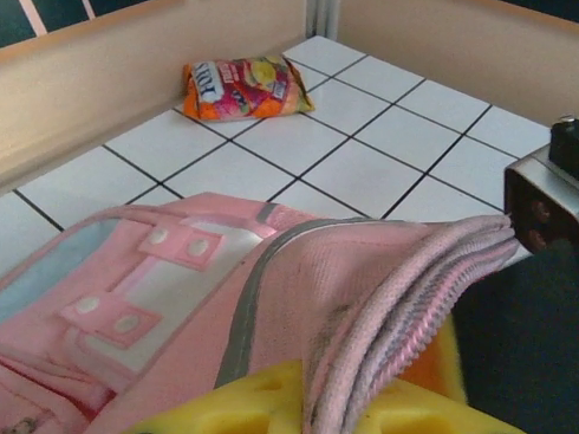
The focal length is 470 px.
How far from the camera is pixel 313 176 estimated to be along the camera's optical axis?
49.8 centimetres

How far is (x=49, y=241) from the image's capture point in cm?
38.1

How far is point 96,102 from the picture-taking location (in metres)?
0.536

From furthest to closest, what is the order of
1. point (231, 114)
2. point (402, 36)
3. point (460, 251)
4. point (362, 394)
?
point (402, 36)
point (231, 114)
point (460, 251)
point (362, 394)

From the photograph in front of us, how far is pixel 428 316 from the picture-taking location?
0.260 ft

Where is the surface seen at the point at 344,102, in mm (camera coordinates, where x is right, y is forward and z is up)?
(72, 605, 149)

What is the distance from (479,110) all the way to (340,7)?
0.298 metres

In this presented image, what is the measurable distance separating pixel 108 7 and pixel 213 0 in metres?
0.150

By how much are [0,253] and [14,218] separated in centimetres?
4.3

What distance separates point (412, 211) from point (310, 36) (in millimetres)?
443

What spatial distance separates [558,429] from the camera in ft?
0.305

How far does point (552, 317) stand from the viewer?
10.7 cm

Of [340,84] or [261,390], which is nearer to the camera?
[261,390]

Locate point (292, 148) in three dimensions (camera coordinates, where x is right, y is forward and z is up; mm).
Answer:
(4, 531, 78)

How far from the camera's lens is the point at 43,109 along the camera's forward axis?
0.493 m

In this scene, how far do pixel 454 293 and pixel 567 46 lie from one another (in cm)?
62.2

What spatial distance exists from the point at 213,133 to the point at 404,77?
0.294 metres

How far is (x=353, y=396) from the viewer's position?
68 millimetres

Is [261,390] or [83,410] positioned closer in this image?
[261,390]

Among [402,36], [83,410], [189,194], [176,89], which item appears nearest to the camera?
[83,410]

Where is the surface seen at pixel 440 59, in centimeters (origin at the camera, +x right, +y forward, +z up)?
(22.4, 68.3, 23.4)

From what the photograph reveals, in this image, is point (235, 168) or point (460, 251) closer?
point (460, 251)

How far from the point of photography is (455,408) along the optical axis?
7.0 centimetres
